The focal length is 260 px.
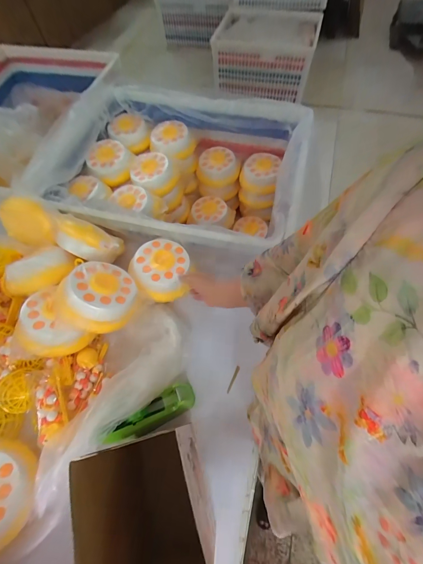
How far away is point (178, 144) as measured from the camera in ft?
3.37

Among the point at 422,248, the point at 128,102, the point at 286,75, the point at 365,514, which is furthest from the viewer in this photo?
the point at 286,75

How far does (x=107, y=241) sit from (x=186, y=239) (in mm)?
208

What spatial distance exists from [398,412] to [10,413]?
75.1 centimetres

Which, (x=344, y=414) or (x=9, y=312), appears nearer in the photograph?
(x=344, y=414)

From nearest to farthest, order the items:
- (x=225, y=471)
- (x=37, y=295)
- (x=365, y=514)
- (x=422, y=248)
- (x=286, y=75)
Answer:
(x=422, y=248) < (x=365, y=514) < (x=225, y=471) < (x=37, y=295) < (x=286, y=75)

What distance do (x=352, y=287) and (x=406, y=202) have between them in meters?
0.07

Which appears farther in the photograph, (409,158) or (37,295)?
(37,295)

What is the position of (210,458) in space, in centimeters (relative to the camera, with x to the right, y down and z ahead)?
(-0.3, 39.0, 56.7)

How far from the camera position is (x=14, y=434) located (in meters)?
0.59

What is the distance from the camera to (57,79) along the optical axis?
1316 mm

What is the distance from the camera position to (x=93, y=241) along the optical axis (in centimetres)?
66.2

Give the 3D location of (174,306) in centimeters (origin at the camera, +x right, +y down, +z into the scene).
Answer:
(-10.0, 6.6, 68.6)

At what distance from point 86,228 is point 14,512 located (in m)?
0.59

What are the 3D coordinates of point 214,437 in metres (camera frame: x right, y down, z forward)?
(0.007, 0.357, 0.590)

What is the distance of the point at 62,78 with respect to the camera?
1.32 m

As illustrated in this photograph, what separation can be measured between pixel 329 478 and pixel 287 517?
249mm

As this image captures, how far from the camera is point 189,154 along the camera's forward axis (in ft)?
3.32

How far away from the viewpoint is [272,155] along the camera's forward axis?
1.01m

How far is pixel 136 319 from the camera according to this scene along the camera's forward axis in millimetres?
627

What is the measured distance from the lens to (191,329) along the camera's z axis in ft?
2.09

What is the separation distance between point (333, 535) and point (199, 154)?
1.18m

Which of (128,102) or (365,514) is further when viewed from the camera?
(128,102)
